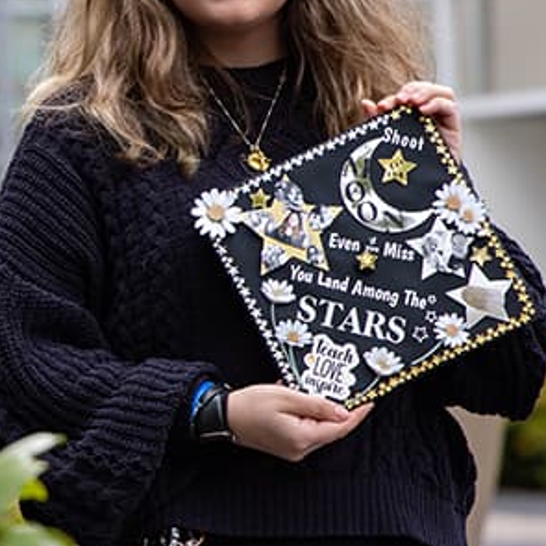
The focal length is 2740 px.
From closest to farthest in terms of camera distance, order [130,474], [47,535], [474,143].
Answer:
[47,535]
[130,474]
[474,143]

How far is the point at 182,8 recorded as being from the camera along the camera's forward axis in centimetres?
324

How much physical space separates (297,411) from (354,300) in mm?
192

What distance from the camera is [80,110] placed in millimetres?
3165

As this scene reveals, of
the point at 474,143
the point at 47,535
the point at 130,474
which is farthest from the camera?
the point at 474,143

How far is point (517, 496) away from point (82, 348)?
16698 millimetres

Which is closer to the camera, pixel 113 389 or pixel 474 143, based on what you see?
pixel 113 389

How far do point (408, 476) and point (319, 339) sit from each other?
0.69ft

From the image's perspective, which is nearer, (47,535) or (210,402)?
(47,535)

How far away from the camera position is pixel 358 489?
310 cm

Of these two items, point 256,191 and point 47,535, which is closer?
point 47,535

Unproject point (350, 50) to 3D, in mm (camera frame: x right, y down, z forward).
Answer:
(94, -268, 3300)

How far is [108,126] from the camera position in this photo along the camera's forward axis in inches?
123

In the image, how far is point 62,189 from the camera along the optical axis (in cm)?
310

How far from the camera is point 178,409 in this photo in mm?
2991

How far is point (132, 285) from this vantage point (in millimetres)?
3107

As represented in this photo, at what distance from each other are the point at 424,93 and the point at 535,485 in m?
16.7

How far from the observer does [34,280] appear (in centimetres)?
306

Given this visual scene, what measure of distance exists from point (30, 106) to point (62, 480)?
477 millimetres

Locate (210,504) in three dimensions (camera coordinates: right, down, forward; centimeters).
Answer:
(-7, 26, 306)

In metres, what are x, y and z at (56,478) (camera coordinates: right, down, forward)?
(-0.24, 0.23, 3.00)

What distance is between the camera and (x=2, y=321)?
3.05m

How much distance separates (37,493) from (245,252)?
1062mm
